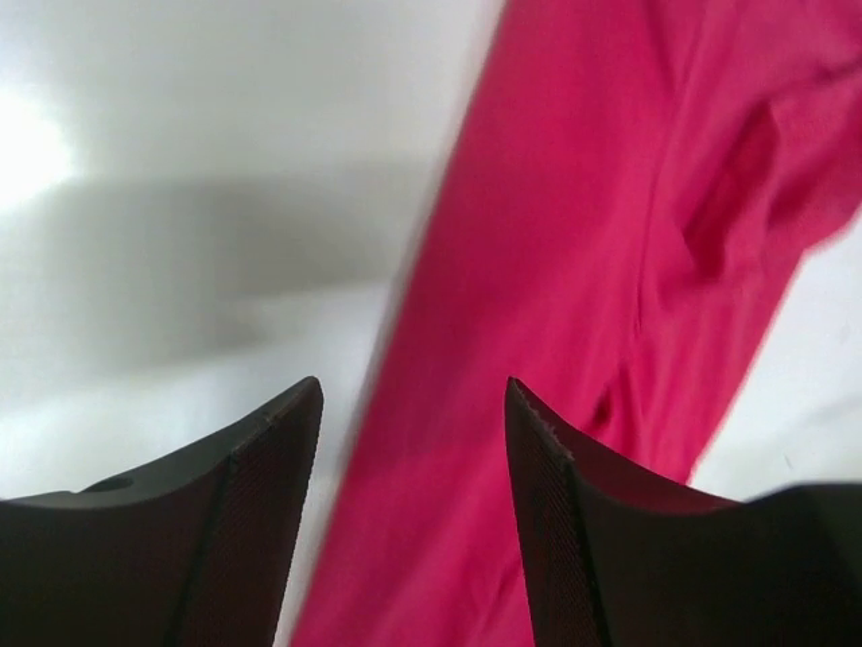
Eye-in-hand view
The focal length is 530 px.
Prompt: In a straight line, how far is the shirt @ (606, 270) from the fingertips? I need it in millimeters.
Response: 106

